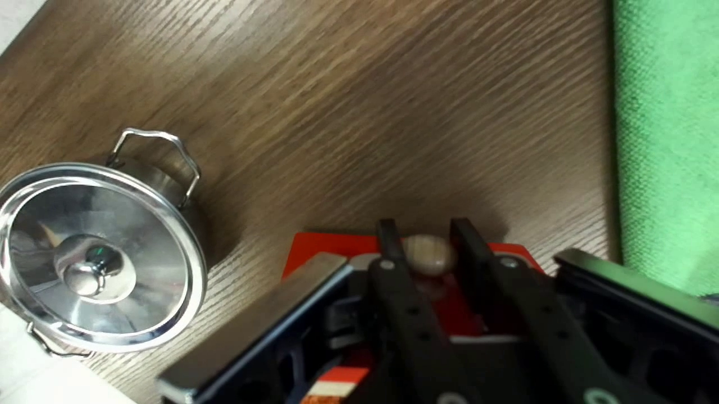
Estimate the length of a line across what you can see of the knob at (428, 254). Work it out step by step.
Actual size ≈ 1.8 cm
Endpoints: (428, 234), (428, 276)
Apparent size = 276 − 234 = 42 px
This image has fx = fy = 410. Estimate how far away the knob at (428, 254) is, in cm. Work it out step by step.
Distance = focal length × actual size / apparent size = 410 × 1.8 / 42 = 17.6 cm
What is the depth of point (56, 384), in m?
1.294
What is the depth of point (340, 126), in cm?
19.5
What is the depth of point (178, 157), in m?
0.204
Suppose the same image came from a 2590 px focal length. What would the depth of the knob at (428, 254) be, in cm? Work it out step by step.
Distance = focal length × actual size / apparent size = 2590 × 1.8 / 42 = 111.0 cm
